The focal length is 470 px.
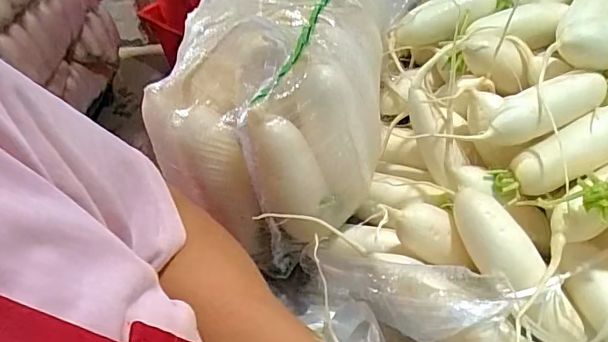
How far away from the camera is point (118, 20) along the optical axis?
98.43 inches

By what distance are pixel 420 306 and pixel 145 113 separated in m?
0.34

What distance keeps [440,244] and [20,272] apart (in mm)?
378

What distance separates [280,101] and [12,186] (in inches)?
10.37

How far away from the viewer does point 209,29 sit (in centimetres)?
54.9

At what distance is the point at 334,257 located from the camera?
539mm

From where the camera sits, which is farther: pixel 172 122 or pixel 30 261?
pixel 172 122

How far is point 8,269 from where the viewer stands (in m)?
0.18

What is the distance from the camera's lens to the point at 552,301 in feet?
1.41

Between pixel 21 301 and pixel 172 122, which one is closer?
pixel 21 301

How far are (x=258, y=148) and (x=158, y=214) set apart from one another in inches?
5.72

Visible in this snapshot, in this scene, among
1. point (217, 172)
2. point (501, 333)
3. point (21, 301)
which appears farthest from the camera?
point (217, 172)

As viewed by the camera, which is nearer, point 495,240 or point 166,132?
point 495,240

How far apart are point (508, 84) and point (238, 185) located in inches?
14.89

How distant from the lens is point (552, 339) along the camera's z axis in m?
0.42

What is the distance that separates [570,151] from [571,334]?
189 mm

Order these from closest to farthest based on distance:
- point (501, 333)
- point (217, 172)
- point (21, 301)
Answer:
point (21, 301), point (501, 333), point (217, 172)

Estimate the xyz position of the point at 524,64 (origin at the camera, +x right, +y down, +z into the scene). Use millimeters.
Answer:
(283, -137, 578)

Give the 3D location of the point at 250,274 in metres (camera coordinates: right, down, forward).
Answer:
(-0.035, 0.070, 0.330)

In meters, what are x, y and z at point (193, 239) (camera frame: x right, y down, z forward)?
(-0.073, 0.046, 0.331)

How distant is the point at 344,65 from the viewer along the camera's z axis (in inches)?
18.95

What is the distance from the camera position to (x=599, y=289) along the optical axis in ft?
1.43

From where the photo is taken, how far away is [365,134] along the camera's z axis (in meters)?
0.52
